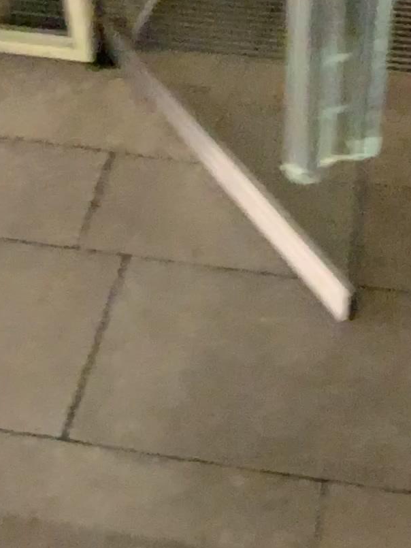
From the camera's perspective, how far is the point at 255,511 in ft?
7.27

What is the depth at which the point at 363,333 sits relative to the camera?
99.6 inches

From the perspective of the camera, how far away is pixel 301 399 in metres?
2.40

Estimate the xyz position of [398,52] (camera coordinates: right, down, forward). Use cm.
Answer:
(56, -64, 322)

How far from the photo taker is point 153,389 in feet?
8.03

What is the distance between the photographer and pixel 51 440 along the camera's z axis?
7.77 feet

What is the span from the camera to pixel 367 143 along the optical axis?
8.52 ft

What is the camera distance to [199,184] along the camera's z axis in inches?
114

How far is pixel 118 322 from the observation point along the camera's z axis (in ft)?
8.47

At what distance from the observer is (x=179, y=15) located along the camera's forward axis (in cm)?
339
